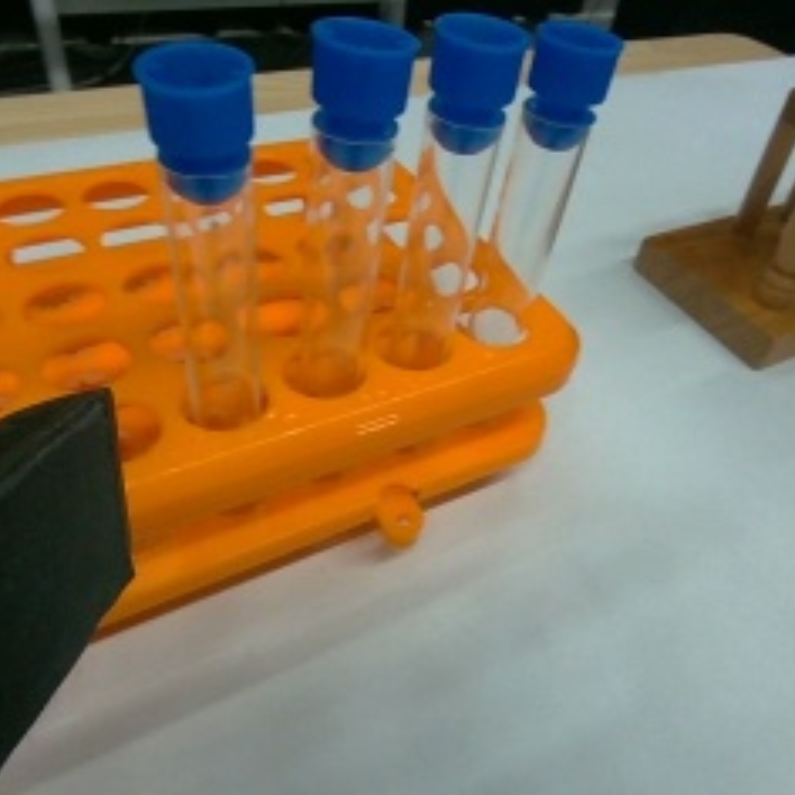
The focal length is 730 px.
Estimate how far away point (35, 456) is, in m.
0.07
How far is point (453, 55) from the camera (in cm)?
11.9
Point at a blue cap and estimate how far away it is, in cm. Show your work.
Pixel: (193, 75)
Edge pixels: (195, 42), (195, 200)
Apparent span = 200 - 42 = 158 px
Real span ≈ 2.2 cm
Depth = focal length × real span / apparent span = 730 × 2.2 / 158 = 10.2 cm
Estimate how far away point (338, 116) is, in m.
0.11
